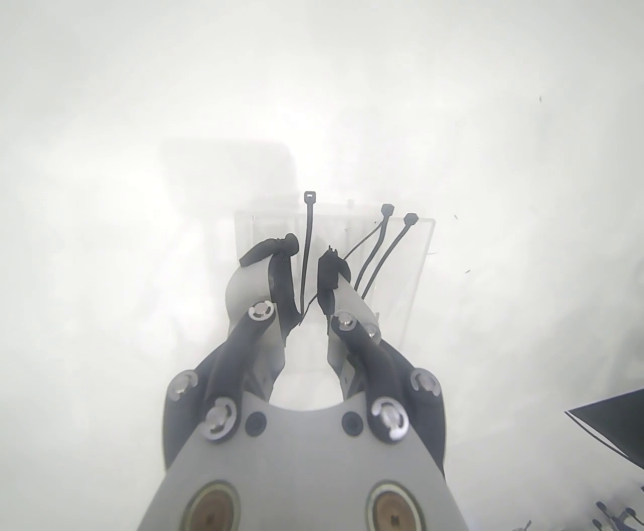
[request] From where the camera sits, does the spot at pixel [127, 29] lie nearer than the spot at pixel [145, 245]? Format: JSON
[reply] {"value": true}
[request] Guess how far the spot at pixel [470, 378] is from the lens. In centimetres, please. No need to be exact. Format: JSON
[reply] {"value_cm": 22}
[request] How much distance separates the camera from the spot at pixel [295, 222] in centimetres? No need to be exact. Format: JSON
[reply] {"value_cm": 14}
